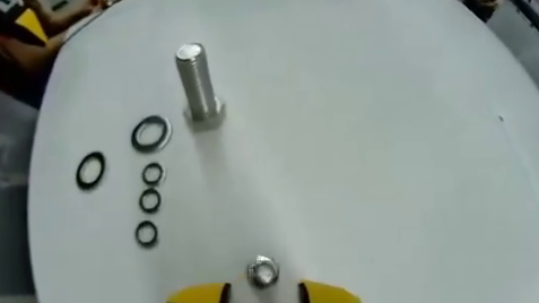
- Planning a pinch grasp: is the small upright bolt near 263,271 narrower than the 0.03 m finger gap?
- Yes.
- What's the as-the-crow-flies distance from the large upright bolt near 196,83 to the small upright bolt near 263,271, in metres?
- They're about 0.126 m apart.
